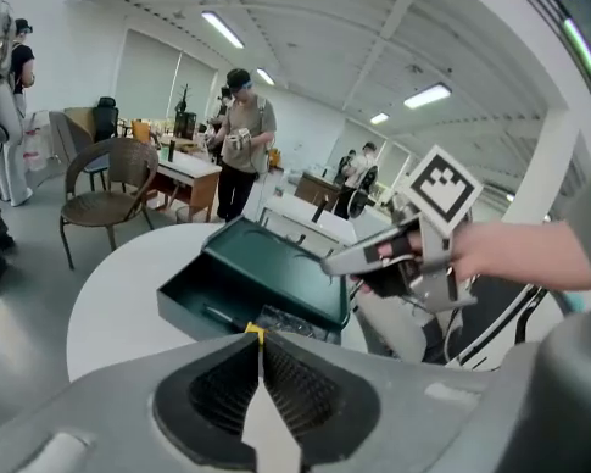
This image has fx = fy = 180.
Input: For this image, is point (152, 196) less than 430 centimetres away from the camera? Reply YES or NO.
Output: YES
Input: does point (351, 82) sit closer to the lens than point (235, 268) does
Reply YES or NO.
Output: NO
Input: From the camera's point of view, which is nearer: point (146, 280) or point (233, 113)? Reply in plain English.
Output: Between point (146, 280) and point (233, 113), the one more in the foreground is point (146, 280).
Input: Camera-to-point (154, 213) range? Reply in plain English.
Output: The camera is separated from point (154, 213) by 134 centimetres.
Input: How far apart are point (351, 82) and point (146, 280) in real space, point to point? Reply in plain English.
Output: The Euclidean distance from point (351, 82) to point (146, 280) measures 482 centimetres.
